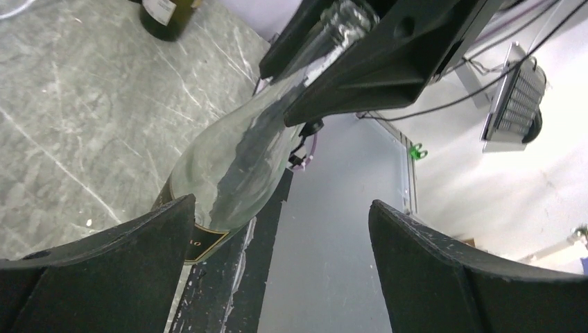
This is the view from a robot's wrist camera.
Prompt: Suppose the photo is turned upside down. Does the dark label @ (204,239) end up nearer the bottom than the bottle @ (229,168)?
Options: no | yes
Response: no

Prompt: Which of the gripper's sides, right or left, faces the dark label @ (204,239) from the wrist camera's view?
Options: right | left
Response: left

